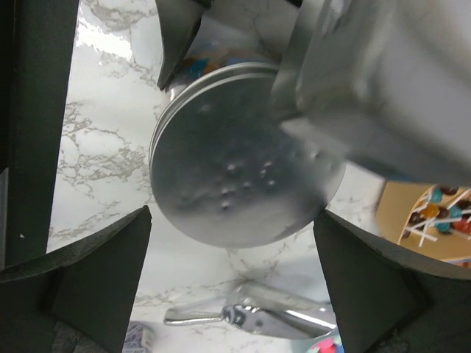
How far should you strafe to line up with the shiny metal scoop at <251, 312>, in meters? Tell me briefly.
Best guess: 0.019 m right.
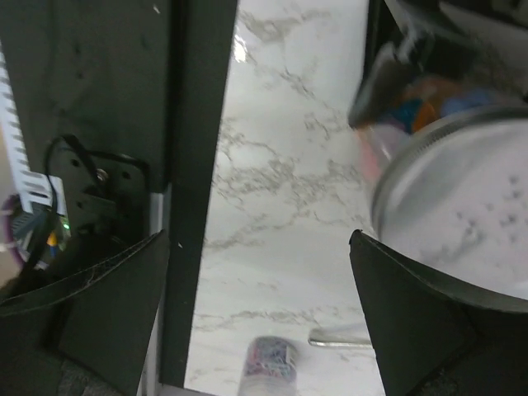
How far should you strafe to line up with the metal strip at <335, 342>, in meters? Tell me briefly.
Best guess: 0.079 m right.
